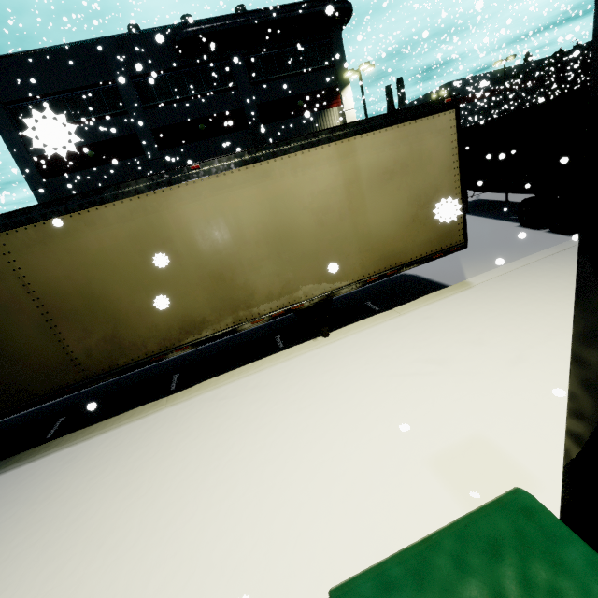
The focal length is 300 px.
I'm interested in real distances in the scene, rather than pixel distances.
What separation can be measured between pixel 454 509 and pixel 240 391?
3620mm

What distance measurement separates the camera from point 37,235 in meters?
4.27

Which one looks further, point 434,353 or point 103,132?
point 103,132

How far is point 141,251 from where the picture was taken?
15.4 ft

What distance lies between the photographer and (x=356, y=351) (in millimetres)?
5527

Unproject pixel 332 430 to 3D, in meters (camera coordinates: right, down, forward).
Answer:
(0.44, 1.75, 3.98)

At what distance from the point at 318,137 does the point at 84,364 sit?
17.6ft

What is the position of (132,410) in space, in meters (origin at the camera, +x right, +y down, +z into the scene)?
(-3.15, 2.11, 5.65)

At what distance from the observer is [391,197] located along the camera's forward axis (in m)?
5.56

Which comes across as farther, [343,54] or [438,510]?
[343,54]

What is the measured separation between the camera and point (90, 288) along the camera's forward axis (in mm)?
4637

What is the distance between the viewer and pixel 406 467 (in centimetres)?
325

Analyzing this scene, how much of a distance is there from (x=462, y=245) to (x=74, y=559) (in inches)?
304

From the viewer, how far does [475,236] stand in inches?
417

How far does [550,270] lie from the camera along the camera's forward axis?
6.40 meters

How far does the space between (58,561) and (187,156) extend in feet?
80.6

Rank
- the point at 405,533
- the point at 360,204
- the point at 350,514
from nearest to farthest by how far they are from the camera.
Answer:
the point at 405,533 < the point at 350,514 < the point at 360,204

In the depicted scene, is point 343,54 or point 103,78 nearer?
point 103,78

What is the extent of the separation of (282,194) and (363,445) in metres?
3.93

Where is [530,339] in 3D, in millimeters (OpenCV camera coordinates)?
(3544, 623, 4582)

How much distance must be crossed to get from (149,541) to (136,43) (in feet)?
90.9

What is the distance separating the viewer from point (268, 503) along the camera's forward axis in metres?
3.29

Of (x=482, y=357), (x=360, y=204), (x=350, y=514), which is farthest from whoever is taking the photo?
(x=360, y=204)
